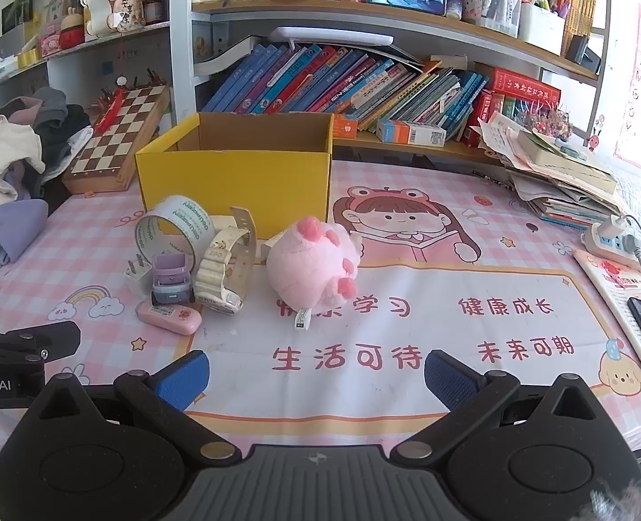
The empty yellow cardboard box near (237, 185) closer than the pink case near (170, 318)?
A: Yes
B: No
B
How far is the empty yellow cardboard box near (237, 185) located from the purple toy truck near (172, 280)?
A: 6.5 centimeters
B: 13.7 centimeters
B
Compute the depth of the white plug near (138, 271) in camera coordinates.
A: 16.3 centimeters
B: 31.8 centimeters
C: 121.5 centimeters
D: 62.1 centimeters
B
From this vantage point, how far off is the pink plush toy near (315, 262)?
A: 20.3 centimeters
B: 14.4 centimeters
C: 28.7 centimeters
C
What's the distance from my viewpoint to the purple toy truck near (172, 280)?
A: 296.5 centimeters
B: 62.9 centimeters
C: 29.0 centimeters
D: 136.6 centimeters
C
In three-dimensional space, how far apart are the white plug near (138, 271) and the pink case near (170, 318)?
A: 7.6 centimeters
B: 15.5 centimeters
A
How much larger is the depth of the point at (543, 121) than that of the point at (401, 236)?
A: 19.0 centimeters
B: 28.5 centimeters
A
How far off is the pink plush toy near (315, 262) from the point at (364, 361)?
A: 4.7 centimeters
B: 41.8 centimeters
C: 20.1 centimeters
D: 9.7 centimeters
D
